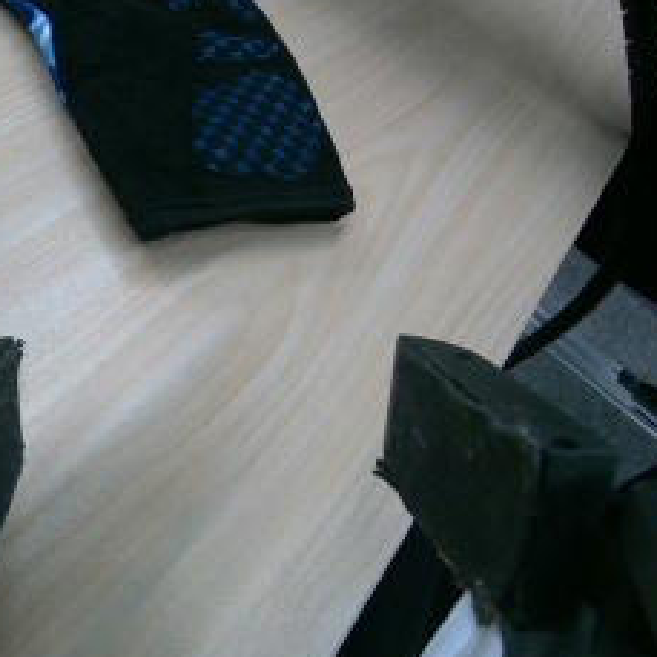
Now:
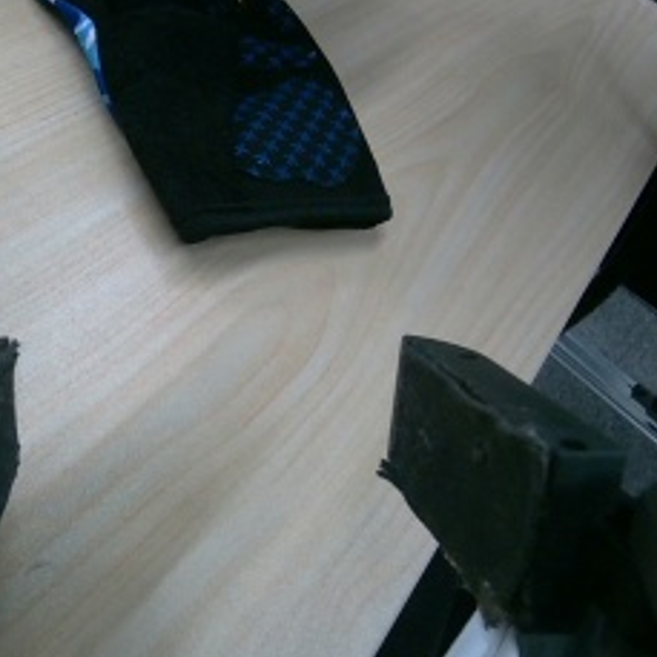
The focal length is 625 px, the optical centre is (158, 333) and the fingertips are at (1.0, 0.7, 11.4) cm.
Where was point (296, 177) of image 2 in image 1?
[256, 171]
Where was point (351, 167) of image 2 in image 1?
[313, 160]
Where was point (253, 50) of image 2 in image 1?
[214, 43]
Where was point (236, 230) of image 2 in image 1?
[196, 227]
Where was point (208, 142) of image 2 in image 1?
[165, 137]
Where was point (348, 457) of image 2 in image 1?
[310, 454]
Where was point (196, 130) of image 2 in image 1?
[153, 126]
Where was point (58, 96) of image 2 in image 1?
[14, 94]
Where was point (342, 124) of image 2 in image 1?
[305, 117]
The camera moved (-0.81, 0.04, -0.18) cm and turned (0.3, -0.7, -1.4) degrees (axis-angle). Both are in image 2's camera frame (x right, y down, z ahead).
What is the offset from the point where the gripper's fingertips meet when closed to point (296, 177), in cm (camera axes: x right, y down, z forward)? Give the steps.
Match in image 1: (256, 171)
Lens distortion: small
Corrected for the turn = (256, 171) rotated by (-0.3, 0.7, 1.4) degrees = (268, 177)
Disparity in x = 268 - 296 = -28 px
Pixels from centre = 268 - 158 = 110 px
Depth = (focal length * move right - pixels from centre * move ahead) / disparity = (625 * (-0.81) - 110 * (-0.18)) / (-28) = (-506.25 - (-19.8)) / (-28) = -486.45 / (-28) = 17.4 cm
Right of the camera = (x - centre x) * depth / focal length = (296 - 158) * 17.4 / 625 = 3.8 cm
Down from the camera = (y - centre y) * depth / focal length = (177 - 333) * 17.4 / 625 = -4.3 cm
From the fingertips = (right, down, depth) - fingertips = (3.8, -4.3, 17.4) - (1.0, 0.7, 11.4) = (2.8, -5.0, 6.0) cm
If I closed now, would that point be between the fingertips? no
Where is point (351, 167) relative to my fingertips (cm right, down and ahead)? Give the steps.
Match in image 1: (313, 160)
Lens distortion: small
Corrected for the turn = (313, 160) rotated by (-0.3, 0.7, 1.4) degrees = (325, 167)
Disparity in x = 325 - 351 = -26 px
Pixels from centre = 325 - 158 = 167 px
Depth = (focal length * move right - pixels from centre * move ahead) / disparity = (625 * (-0.81) - 167 * (-0.18)) / (-26) = (-506.25 - (-30.06)) / (-26) = -476.19 / (-26) = 18.3 cm
Right of the camera = (x - centre x) * depth / focal length = (351 - 158) * 18.3 / 625 = 5.7 cm
Down from the camera = (y - centre y) * depth / focal length = (167 - 333) * 18.3 / 625 = -4.9 cm
From the fingertips = (right, down, depth) - fingertips = (5.7, -4.9, 18.3) - (1.0, 0.7, 11.4) = (4.7, -5.6, 6.9) cm
If I closed now, would that point be between the fingertips? no
